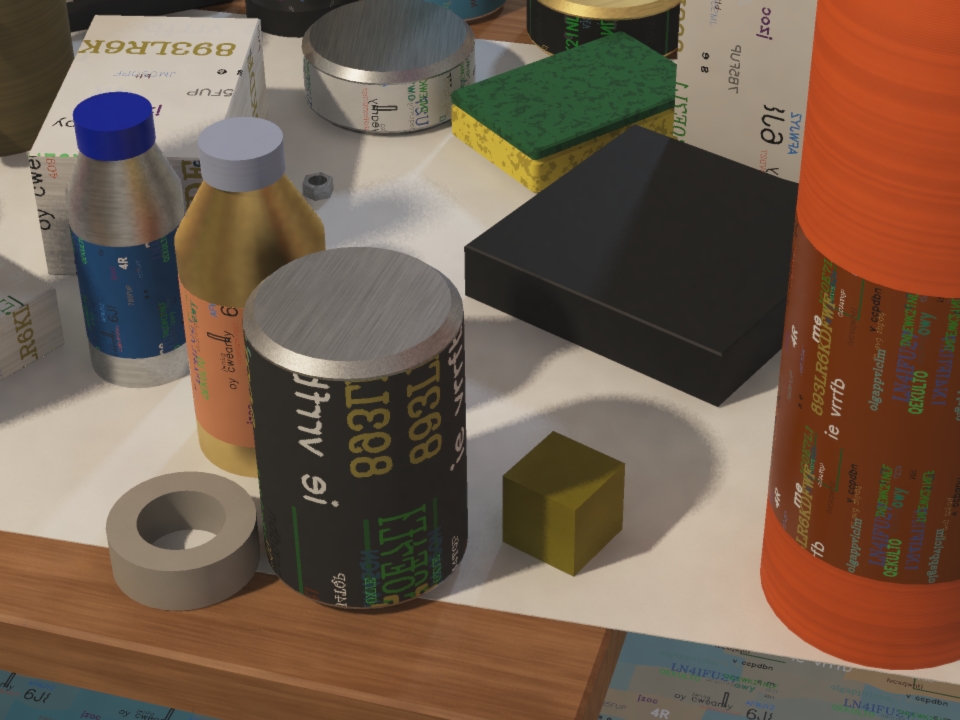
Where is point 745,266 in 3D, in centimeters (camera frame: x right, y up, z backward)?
(11.0, 3.9, -82.7)

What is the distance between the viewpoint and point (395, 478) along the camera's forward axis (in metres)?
0.67

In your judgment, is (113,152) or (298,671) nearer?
(298,671)

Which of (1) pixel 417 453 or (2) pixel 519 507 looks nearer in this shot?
(1) pixel 417 453

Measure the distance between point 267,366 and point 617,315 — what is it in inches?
7.85

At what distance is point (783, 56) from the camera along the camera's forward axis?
864mm

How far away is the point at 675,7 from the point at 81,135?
1.209 ft

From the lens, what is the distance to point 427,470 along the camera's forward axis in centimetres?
67.4

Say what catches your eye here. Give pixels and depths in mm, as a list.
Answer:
- nut (317, 186): 918 mm

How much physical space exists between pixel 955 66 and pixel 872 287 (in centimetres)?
7.9

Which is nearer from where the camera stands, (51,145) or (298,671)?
(298,671)

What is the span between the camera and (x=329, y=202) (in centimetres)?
92.0

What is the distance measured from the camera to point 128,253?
770 millimetres

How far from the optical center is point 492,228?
2.795 ft

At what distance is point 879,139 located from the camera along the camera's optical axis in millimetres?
566

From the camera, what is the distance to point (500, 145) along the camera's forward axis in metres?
0.93

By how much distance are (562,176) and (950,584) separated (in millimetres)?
300

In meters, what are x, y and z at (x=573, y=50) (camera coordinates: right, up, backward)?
(0.046, 0.152, -0.983)
